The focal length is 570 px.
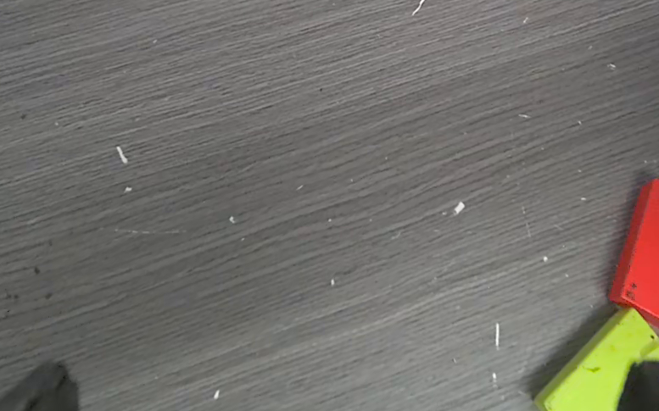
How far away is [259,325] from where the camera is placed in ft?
0.929

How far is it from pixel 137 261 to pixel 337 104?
4.90 inches

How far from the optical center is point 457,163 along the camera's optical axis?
299 millimetres

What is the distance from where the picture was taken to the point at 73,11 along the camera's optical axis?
1.051ft

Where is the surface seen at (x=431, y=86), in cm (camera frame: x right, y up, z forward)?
(5.7, 6.3, 30.8)

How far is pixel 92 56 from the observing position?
314 mm

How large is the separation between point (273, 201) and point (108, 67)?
120 mm

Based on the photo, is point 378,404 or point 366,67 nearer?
point 378,404

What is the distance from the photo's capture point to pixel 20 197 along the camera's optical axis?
0.297m

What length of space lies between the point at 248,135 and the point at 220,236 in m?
0.051

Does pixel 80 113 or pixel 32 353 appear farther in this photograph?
pixel 80 113

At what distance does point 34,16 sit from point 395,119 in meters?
0.217

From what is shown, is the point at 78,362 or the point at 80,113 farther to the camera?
the point at 80,113

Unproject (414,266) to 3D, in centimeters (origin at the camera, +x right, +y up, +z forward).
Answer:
(4.2, -2.5, 28.8)

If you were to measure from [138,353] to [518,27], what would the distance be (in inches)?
10.01

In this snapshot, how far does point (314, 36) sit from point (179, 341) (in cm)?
16.2

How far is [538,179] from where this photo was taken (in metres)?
0.297

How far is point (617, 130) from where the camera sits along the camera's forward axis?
302 millimetres

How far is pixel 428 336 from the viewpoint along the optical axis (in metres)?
0.282

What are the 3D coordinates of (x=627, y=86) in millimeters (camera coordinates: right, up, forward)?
(166, 63, 307)

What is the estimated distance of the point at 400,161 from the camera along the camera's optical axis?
0.299 meters
